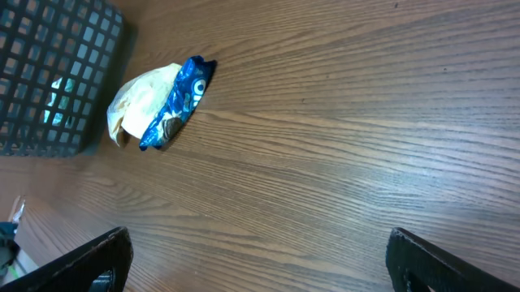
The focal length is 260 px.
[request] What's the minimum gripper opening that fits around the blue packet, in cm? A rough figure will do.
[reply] 5cm
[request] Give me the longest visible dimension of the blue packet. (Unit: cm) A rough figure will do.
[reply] 17cm
